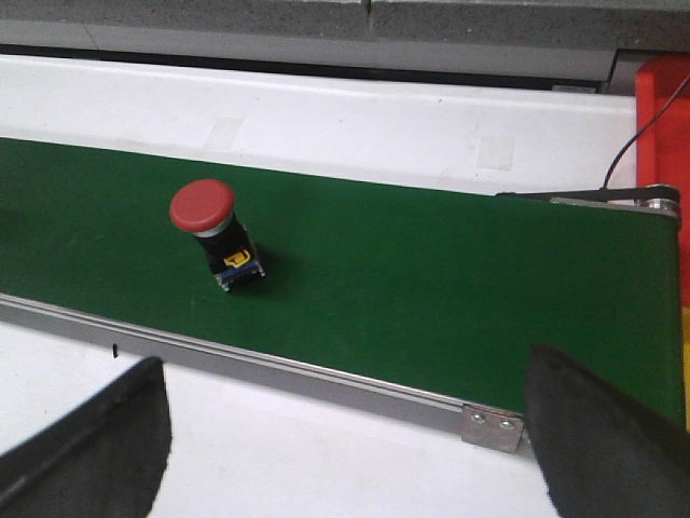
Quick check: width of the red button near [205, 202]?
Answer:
3.6 cm
